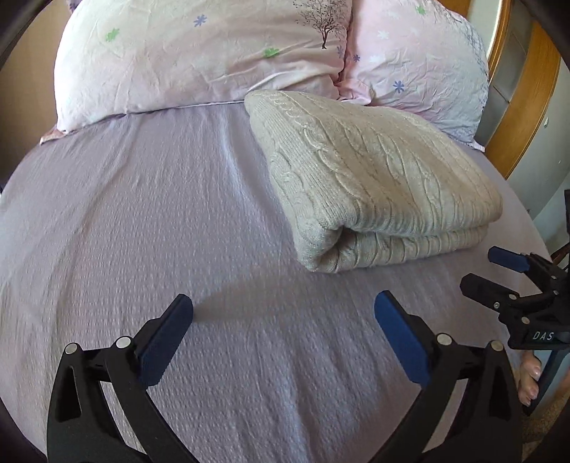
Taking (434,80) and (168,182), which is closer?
(168,182)

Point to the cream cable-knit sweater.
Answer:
(374, 171)

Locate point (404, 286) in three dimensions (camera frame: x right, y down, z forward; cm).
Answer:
(8.6, 3.9, 13.7)

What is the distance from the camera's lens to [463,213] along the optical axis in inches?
4.99

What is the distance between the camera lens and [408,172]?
12.8cm

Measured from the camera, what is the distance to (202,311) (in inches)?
4.36

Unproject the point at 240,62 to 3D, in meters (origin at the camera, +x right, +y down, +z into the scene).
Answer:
(-0.058, -0.226, 0.226)

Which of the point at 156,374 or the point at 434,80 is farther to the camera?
the point at 434,80

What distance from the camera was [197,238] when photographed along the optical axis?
0.445ft

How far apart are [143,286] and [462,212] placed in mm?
228

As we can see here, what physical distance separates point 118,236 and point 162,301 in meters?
0.07

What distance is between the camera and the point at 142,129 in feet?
0.72

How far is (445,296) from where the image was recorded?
13.5cm

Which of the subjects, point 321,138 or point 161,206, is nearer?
point 321,138

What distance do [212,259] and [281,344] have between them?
65 mm

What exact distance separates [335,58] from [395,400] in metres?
0.42

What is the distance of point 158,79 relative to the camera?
0.20 m

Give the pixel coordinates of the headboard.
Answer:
(527, 89)

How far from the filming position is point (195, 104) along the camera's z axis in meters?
0.26
